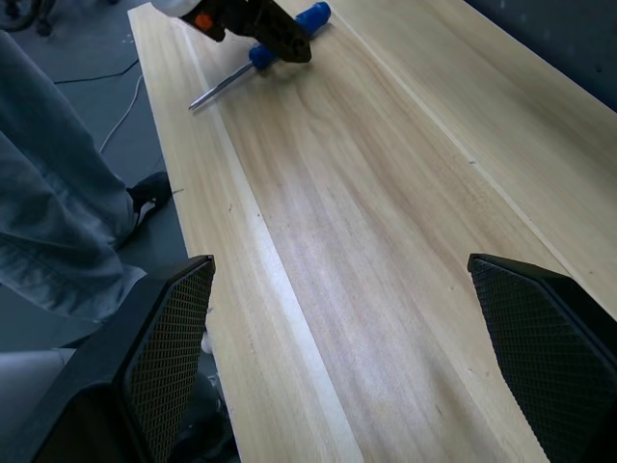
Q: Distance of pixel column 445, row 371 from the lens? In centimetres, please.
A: 18.4 cm
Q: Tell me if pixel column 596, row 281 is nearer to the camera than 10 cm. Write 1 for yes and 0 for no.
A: 0
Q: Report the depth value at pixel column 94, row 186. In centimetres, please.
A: 94.9 cm
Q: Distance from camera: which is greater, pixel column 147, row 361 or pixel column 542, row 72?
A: pixel column 542, row 72
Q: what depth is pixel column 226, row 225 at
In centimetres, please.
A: 25.1 cm
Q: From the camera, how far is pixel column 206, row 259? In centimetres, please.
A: 10.1 cm
